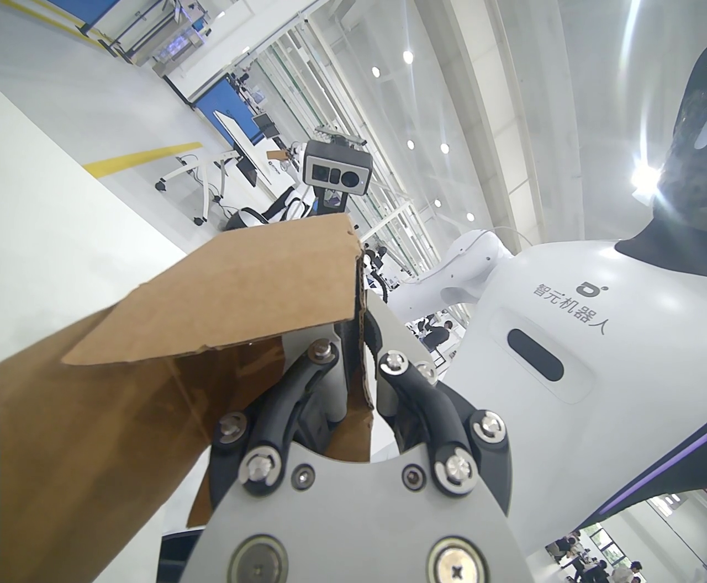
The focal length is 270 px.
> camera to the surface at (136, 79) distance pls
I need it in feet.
10.5
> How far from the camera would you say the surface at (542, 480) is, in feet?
0.7
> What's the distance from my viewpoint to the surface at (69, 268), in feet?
1.1
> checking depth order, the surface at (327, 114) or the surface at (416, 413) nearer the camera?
surface at (416, 413)
